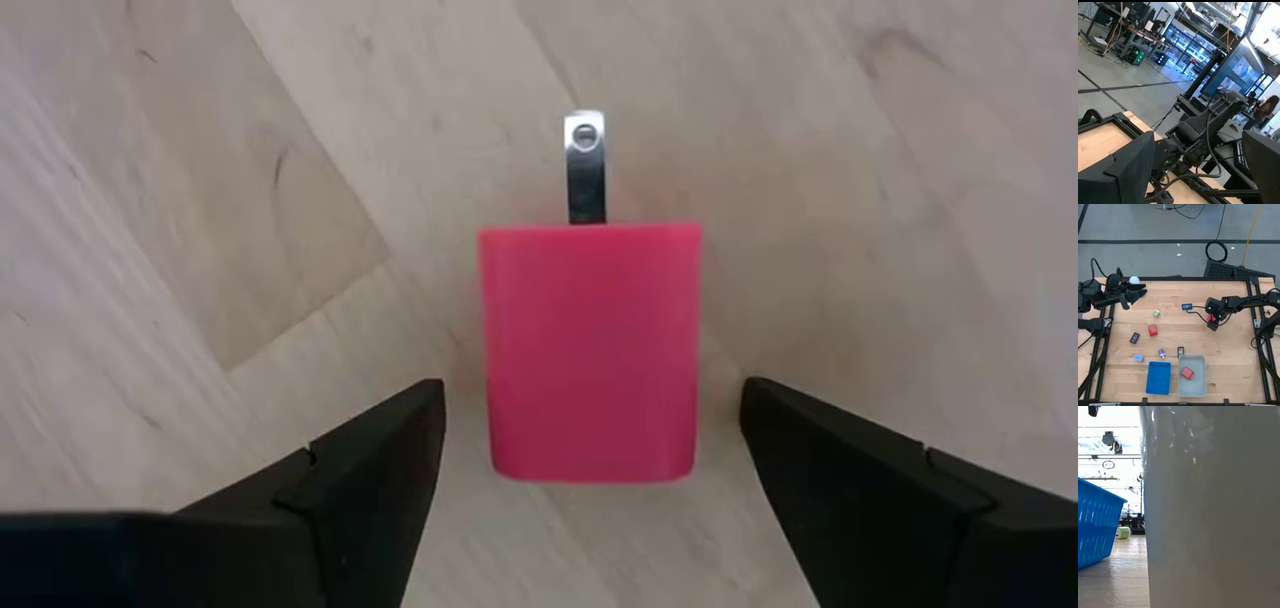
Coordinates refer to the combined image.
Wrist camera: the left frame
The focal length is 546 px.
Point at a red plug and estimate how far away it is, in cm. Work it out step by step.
Location: (588, 351)
Endpoints: (482, 296), (700, 296)
Span in the image = 700 - 482 = 218 px
Actual span ≈ 3.0 cm
Distance = focal length · actual span / span in the image = 546 · 3.0 / 218 = 7.5 cm
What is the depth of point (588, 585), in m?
0.118
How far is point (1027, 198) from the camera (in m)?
0.097
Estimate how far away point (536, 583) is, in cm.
11.9
